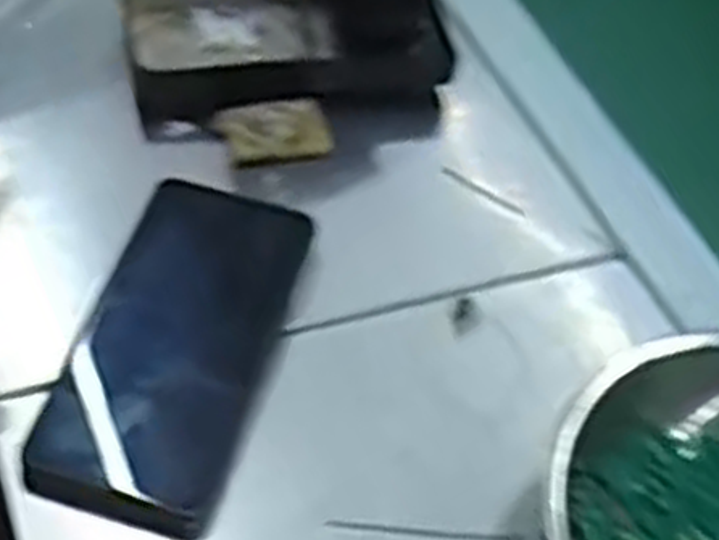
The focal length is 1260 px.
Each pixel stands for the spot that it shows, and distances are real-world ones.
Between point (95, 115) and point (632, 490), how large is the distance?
0.53 m

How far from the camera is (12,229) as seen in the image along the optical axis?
37.06 inches

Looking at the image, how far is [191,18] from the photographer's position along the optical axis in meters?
0.66

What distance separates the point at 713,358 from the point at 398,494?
136mm

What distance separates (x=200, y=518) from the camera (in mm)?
480

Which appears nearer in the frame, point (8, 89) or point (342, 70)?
point (342, 70)

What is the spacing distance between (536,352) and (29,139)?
1.564ft

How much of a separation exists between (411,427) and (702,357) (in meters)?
0.12

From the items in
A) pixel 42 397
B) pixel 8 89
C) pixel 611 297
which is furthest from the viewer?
pixel 8 89

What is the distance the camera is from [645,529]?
1.605 feet

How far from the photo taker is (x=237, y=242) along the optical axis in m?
0.54

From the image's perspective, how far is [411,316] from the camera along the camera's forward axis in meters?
0.56

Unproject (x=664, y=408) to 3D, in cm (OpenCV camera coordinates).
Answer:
(11.9, 5.5, 51.9)

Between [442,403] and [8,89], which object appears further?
[8,89]

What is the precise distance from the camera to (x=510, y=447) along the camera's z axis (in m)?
0.53

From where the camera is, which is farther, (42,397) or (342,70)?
(342,70)

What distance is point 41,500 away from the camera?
1.597 feet

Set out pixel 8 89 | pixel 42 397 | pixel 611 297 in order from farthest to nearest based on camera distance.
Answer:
pixel 8 89, pixel 611 297, pixel 42 397

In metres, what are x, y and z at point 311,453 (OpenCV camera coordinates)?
(-0.019, 0.073, 0.500)

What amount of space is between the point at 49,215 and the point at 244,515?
516 mm

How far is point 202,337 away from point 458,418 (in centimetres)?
11.1

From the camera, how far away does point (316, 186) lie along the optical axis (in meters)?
0.72

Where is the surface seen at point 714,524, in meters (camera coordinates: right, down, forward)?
(0.133, 0.096, 0.499)
